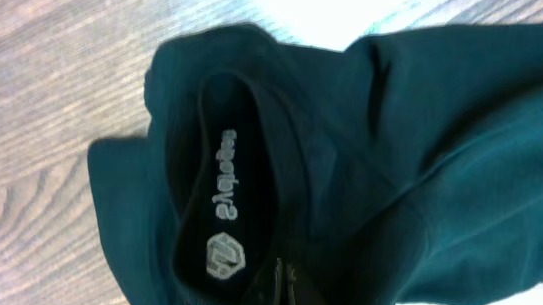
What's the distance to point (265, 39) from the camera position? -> 21.6 centimetres
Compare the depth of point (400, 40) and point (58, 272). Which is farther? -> Point (58, 272)
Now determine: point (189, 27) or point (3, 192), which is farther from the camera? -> Point (3, 192)
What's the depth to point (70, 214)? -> 25.9 centimetres
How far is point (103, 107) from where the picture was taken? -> 23.6 centimetres
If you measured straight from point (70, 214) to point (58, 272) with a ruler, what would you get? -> 5.6 centimetres
